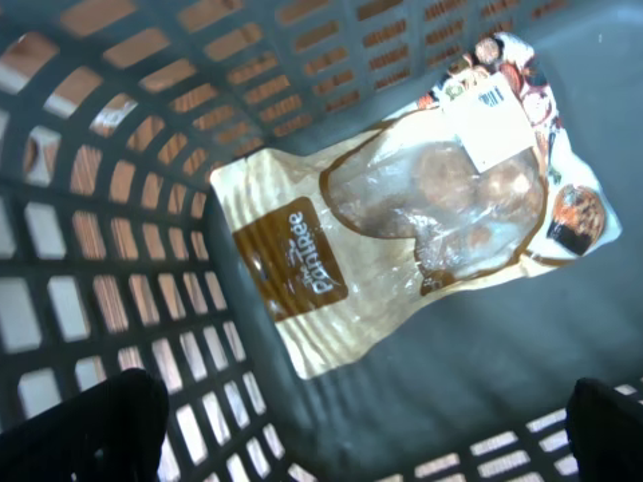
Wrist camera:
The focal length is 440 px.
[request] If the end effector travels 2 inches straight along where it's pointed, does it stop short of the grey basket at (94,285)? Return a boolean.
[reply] True
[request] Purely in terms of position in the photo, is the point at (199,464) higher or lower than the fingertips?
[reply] Lower
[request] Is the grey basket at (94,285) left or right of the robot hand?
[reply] Left
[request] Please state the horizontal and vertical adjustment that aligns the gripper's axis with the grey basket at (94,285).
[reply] 4.6 inches left, 1.2 inches down
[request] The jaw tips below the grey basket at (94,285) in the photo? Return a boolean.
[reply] True
